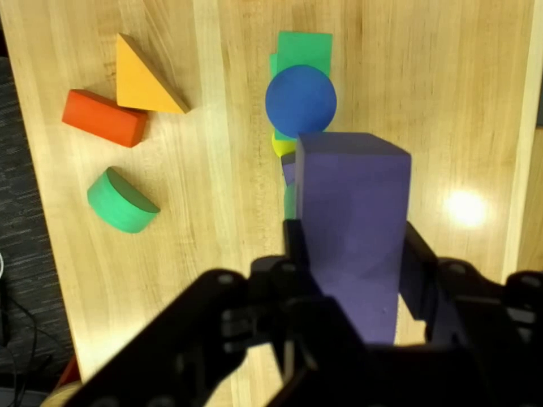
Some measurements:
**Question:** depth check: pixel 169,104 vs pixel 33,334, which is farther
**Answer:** pixel 33,334

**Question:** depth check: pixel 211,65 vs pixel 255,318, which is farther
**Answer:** pixel 211,65

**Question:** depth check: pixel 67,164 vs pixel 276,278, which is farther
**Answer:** pixel 67,164

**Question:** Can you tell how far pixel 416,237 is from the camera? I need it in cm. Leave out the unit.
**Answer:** 15.4

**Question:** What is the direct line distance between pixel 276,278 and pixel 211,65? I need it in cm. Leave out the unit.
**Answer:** 39.6

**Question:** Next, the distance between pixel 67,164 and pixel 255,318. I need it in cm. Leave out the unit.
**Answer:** 45.7

